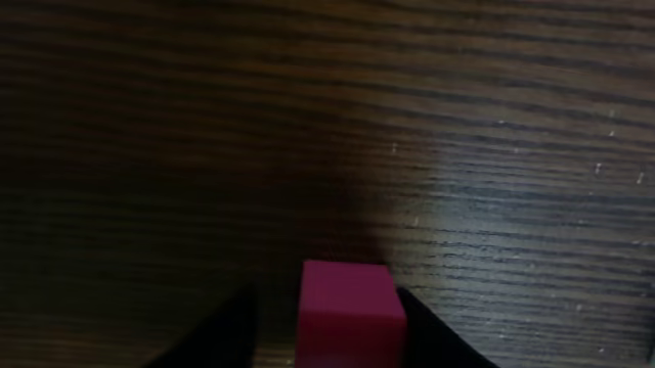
Q: distance between the pink cube at column 348, row 313 and the surface at column 422, row 34?
=> roughly 2.9 inches
Q: distance between the surface at column 450, row 91 and the surface at column 314, row 296?
=> roughly 2.6 inches
Q: distance between the surface at column 469, row 184 and the surface at column 555, row 210?
=> roughly 1.1 inches
Q: distance between the surface at column 115, row 16 and the surface at column 607, row 169?
=> roughly 5.7 inches
